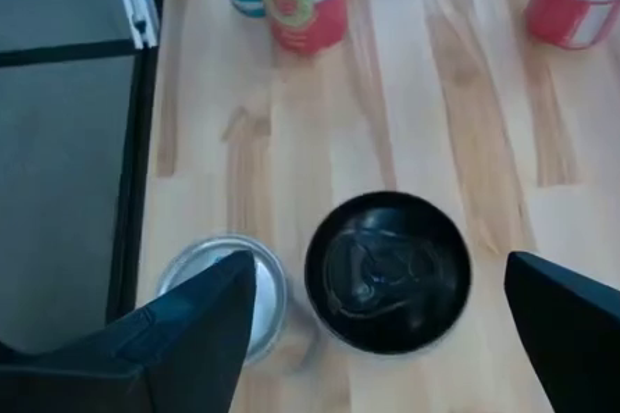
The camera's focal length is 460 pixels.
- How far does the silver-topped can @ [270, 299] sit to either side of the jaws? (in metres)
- 0.041 m to the left
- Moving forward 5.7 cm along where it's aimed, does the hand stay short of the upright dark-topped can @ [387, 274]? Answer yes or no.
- No
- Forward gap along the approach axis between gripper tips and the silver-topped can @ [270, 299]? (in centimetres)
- Around 5.3 cm
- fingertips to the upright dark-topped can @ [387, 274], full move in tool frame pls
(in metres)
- 0.002 m to the right, 0.020 m down, 0.036 m forward
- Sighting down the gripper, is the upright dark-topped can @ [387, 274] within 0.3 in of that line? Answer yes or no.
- No
